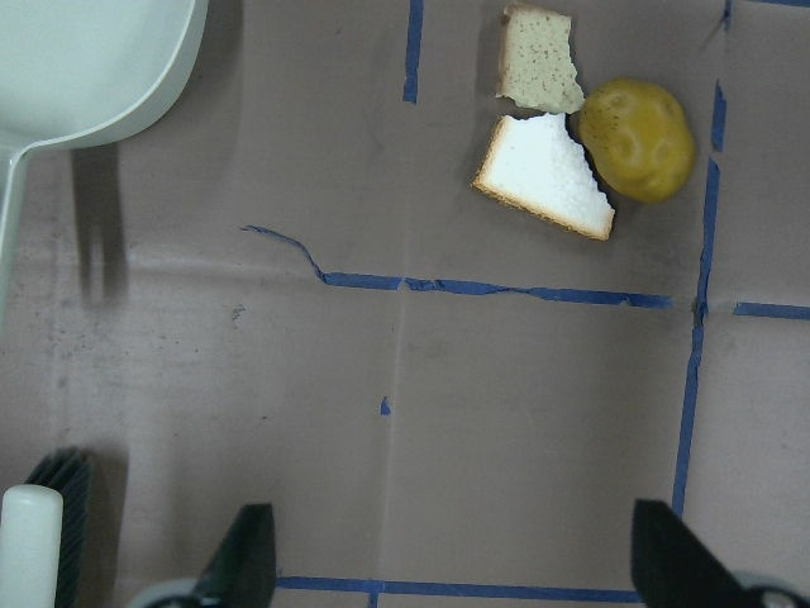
1. Fingertips: closer than 20 centimeters to the dustpan?
no
2. Is the white bread slice at (535, 170) leftwards compared to the claw?
no
3. Quick check: fingertips to the white bread slice at (535, 170), along the approach axis, how far? [centimetres] A rough figure will do.
29
